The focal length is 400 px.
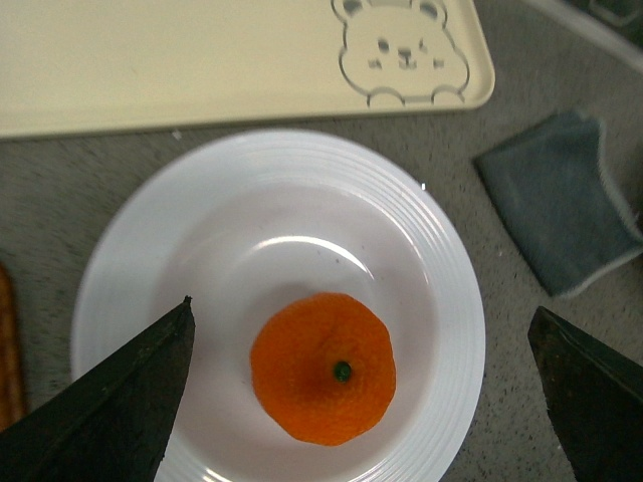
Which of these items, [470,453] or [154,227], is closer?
[154,227]

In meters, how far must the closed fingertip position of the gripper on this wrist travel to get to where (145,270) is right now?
0.137

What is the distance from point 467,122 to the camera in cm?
31.9

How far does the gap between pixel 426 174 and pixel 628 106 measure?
0.257 meters

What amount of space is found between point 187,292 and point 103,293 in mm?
41

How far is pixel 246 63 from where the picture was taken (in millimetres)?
273

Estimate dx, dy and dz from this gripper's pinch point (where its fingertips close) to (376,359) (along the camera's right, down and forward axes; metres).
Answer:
(0.015, 0.032, 0.079)

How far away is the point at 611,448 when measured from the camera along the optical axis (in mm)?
75

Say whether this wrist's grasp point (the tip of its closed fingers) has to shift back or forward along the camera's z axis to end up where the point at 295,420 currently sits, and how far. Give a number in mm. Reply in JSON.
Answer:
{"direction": "forward", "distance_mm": 67}

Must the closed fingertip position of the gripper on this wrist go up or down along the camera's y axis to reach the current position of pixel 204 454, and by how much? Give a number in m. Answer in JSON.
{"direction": "down", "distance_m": 0.080}

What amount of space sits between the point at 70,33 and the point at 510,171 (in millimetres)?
311

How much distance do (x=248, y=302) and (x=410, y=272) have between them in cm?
9.7

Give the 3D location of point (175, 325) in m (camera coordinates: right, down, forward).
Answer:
(-0.032, 0.018, 0.089)

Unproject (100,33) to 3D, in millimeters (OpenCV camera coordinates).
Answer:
(-137, -133, 247)

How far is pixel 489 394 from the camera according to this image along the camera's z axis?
10.30 inches

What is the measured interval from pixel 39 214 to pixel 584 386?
0.248 metres

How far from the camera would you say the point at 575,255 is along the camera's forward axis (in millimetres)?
307

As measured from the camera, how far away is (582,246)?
0.311 meters

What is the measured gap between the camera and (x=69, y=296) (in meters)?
0.207

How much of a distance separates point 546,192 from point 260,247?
8.99 inches

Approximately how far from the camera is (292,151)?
23.1cm

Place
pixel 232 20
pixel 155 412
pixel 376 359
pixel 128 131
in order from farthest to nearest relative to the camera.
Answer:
pixel 232 20 > pixel 128 131 > pixel 376 359 > pixel 155 412

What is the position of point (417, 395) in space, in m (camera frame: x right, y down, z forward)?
(0.053, 0.081, 0.218)

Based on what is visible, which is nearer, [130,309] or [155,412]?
[155,412]

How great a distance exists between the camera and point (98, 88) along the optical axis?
0.778 feet

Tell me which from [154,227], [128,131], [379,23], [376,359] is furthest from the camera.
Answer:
[379,23]

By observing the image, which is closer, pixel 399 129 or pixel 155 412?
pixel 155 412
